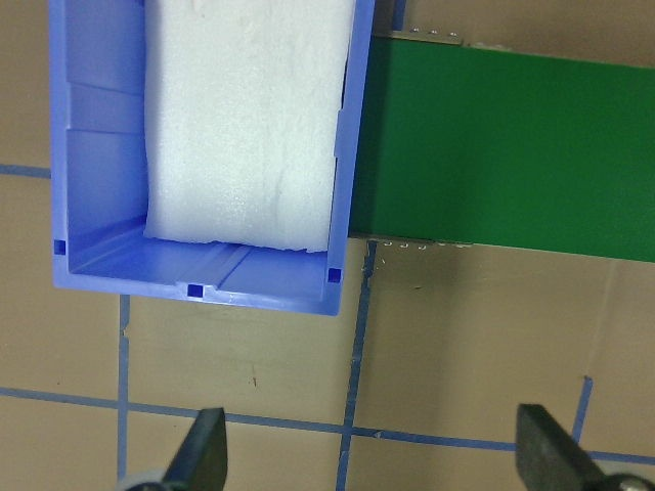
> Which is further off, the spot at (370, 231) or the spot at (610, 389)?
the spot at (610, 389)
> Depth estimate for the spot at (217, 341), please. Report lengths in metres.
~0.491 m
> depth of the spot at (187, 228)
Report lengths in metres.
~0.436 m
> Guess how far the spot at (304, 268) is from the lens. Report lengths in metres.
~0.404 m
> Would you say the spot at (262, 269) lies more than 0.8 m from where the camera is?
nope
